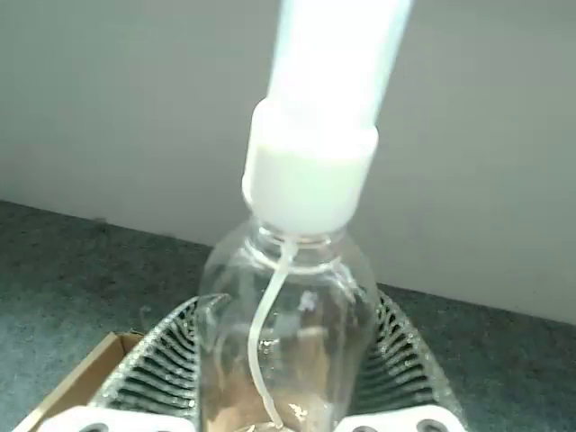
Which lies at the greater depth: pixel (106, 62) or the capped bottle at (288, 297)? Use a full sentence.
Seen from the camera, of pixel (106, 62) and the capped bottle at (288, 297) the further one is pixel (106, 62).
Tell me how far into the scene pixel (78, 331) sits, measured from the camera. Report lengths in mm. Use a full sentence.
The estimated depth of pixel (78, 331) from the camera is 264mm.
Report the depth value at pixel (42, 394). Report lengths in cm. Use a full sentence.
The range from the camera to pixel (42, 394) is 23cm.
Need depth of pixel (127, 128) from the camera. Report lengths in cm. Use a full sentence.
Pixel (127, 128) is at a depth of 29cm.
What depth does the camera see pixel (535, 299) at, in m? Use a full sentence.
The camera is separated from pixel (535, 299) by 0.30m.
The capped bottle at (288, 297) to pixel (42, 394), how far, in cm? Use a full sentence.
Between the capped bottle at (288, 297) and pixel (42, 394), the distance is 21cm.
